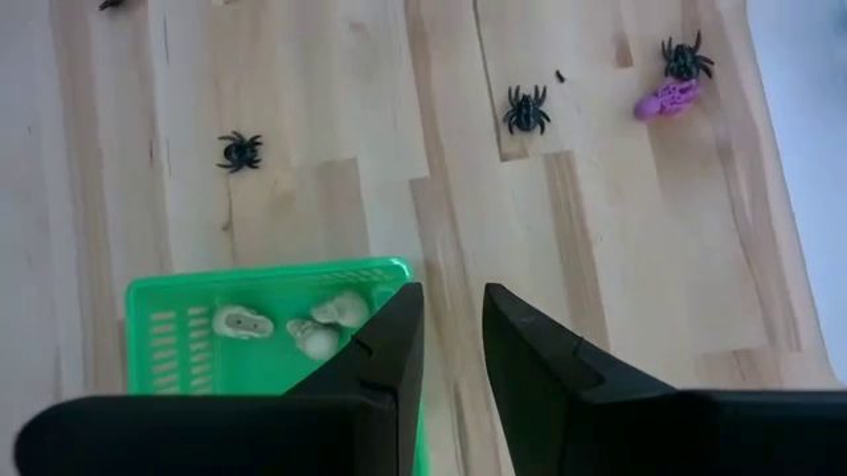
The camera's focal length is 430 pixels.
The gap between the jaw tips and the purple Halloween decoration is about 208 mm.
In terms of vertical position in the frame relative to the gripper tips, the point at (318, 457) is further down.
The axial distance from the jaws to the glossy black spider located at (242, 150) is 184 mm.
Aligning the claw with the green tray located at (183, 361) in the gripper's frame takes 147 mm to the left and 100 mm down.
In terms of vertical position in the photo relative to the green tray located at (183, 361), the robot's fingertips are further up.
